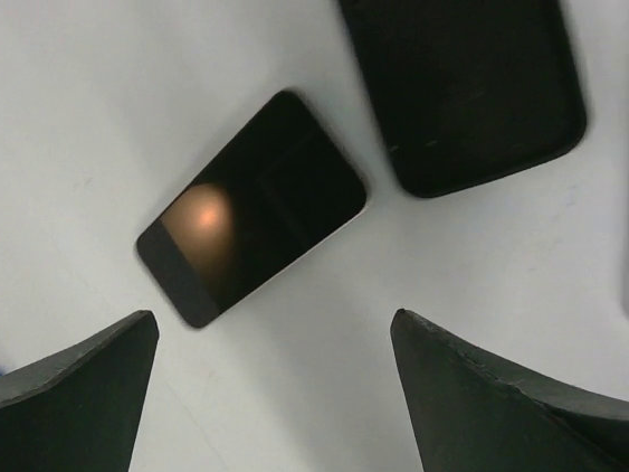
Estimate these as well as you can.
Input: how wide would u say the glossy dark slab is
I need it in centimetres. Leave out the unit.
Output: 7.0
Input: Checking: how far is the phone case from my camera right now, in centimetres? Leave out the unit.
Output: 17.9
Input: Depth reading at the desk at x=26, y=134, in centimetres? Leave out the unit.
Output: 30.3
